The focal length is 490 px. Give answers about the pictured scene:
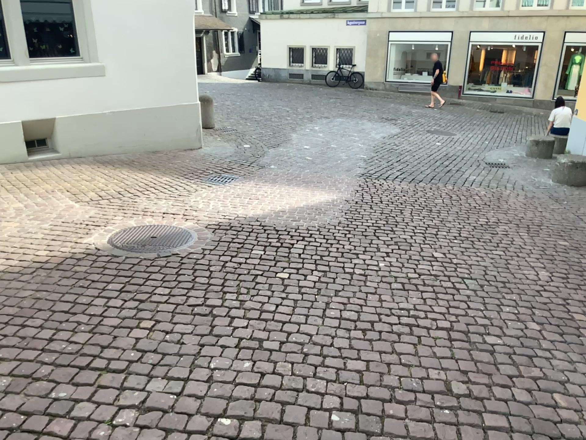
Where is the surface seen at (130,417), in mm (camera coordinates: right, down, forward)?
(-674, 841, 2078)

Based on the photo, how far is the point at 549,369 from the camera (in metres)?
2.60

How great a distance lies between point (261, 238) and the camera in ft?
14.6

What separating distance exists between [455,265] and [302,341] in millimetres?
1870

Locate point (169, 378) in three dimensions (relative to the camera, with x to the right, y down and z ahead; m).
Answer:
(-0.58, 0.76, 2.36)

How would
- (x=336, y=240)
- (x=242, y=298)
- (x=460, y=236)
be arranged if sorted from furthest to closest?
(x=460, y=236), (x=336, y=240), (x=242, y=298)

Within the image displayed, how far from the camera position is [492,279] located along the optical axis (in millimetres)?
3789

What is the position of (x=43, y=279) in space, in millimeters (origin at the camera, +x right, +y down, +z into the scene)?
(-1692, 410, 3363)

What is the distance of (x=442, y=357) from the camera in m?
2.63

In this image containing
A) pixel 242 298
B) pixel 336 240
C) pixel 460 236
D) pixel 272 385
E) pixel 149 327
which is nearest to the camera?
pixel 272 385

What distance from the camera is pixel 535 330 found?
9.91ft

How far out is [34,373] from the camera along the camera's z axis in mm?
2346

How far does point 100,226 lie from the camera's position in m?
4.53

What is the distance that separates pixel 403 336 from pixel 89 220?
328cm

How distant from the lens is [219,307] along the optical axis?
3107 millimetres

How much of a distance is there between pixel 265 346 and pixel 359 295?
951 millimetres

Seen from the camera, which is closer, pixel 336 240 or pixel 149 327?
pixel 149 327

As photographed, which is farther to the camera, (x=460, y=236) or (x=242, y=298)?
(x=460, y=236)

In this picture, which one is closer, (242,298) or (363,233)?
(242,298)

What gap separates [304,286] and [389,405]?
1.35m

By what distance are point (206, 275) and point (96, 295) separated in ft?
2.54

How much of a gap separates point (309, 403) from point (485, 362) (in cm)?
104

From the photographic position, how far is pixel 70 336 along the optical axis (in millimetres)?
2684
